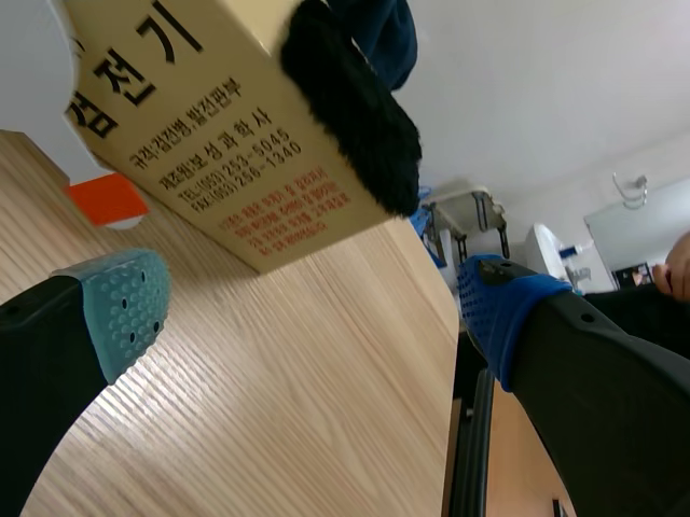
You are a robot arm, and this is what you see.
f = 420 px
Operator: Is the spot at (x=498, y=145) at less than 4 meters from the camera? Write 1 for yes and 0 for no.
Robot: 1
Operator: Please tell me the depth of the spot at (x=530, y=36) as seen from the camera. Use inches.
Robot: 51.5 inches.
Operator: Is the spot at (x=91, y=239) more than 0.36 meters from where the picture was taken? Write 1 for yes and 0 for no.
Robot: 0
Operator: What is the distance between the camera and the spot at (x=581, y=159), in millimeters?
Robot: 2135 millimeters.
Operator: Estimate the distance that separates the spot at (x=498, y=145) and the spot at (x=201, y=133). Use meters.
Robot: 1.884 meters.
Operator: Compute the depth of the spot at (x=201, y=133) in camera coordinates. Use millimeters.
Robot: 184 millimeters.
